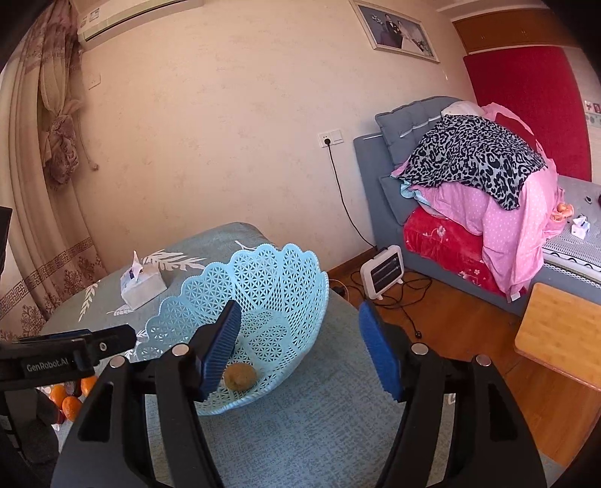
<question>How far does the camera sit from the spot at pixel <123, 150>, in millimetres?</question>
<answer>It's about 892 mm away.</answer>
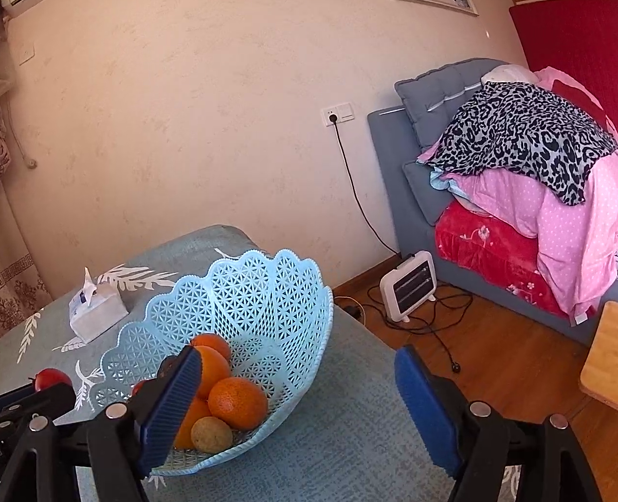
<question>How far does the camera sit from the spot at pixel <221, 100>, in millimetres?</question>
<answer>It's about 1125 mm away.</answer>
